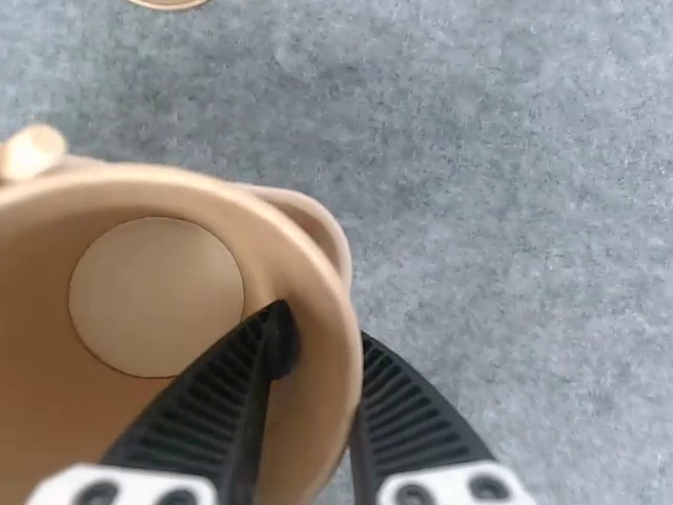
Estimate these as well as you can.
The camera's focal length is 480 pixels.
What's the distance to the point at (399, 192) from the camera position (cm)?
about 26.7 centimetres
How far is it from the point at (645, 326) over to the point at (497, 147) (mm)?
about 141 millimetres
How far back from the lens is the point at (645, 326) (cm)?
about 28.8 centimetres
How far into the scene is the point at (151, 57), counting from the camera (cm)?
about 24.4 centimetres
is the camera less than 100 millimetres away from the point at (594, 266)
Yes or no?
no
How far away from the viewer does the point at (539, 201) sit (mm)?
about 278 millimetres
